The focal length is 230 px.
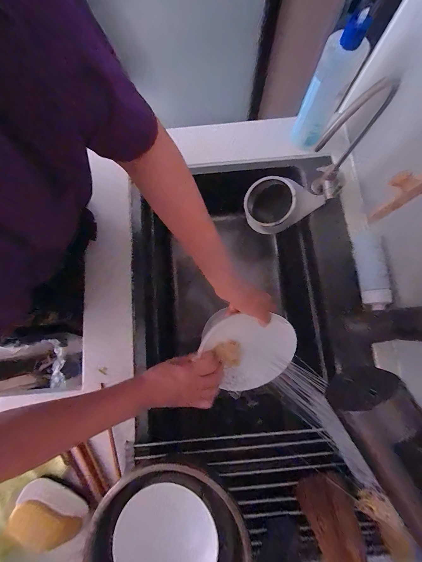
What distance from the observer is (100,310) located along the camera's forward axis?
0.563 meters

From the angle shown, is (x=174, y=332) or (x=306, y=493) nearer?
(x=306, y=493)

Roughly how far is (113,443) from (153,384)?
145mm

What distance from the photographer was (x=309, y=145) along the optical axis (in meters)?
0.501

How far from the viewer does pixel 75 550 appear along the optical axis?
0.390 m

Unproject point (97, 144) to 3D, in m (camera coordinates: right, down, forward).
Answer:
(-0.141, -0.169, 0.288)

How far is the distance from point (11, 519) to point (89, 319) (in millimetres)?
347

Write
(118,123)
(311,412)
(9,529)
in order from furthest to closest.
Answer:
(311,412), (9,529), (118,123)

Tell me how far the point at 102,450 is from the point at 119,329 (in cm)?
23.5

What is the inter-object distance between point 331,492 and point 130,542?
304 mm

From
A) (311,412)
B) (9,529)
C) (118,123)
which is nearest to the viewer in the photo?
(118,123)

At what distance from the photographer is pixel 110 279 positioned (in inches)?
23.24

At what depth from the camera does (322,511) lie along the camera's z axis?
1.149 feet

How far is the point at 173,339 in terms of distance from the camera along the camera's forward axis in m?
0.633

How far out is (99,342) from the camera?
526mm

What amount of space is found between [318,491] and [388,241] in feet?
1.447

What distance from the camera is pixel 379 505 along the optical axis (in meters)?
0.337

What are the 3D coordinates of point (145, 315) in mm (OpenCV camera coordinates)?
(-135, 71, 476)

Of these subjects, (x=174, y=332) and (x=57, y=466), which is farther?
(x=174, y=332)

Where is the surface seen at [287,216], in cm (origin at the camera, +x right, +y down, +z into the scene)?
(16.8, -14.1, 50.8)

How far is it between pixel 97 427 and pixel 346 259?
0.528 metres

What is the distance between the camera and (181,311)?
0.657 metres

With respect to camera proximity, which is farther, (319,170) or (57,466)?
(319,170)
